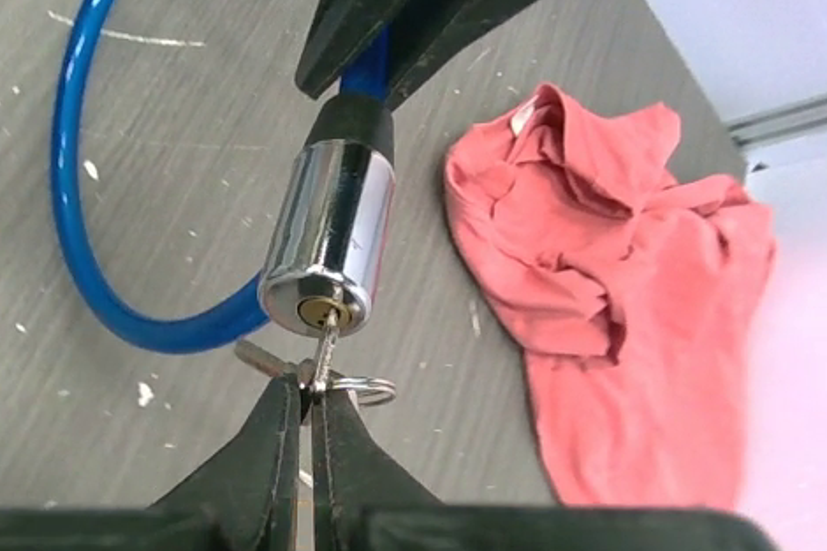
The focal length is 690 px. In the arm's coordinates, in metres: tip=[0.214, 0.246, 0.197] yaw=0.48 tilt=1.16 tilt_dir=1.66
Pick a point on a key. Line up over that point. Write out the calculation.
Key: pixel (324, 352)
Spot straight below the gripper: (23, 402)
Error right in the image ≈ 0.000 m
Error up in the image ≈ 0.009 m
Image right, in the arm's axes = (cos(yaw), sin(yaw)) = (cos(0.48), sin(0.48)) = (0.887, 0.462)
Image up, in the arm's axes = (-sin(yaw), cos(yaw)) = (-0.462, 0.887)
Move = error right × image right + error up × image up = 0.000 × (0.887, 0.462) + 0.009 × (-0.462, 0.887) = (-0.004, 0.008) m
Target = tip + move = (0.214, 0.246) + (-0.004, 0.008) = (0.210, 0.254) m
Distance to move = √((-0.004)² + 0.008²) = 0.009 m
Already lined up (within 0.02 m)? 0.009 < 0.02, so yes
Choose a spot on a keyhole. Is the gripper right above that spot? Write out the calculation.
Keyhole: pixel (319, 312)
Spot straight below the gripper: (23, 402)
Error right in the image ≈ -0.002 m
Error up in the image ≈ 0.017 m
Image right, in the arm's axes = (cos(yaw), sin(yaw)) = (cos(0.48), sin(0.48)) = (0.887, 0.462)
Image up, in the arm's axes = (-sin(yaw), cos(yaw)) = (-0.462, 0.887)
Move = error right × image right + error up × image up = -0.002 × (0.887, 0.462) + 0.017 × (-0.462, 0.887) = (-0.010, 0.014) m
Target = tip + move = (0.214, 0.246) + (-0.010, 0.014) = (0.204, 0.260) m
Distance to move = √((-0.010)² + 0.014²) = 0.017 m
Lined up (within 0.02 m)? 0.017 < 0.02, so yes
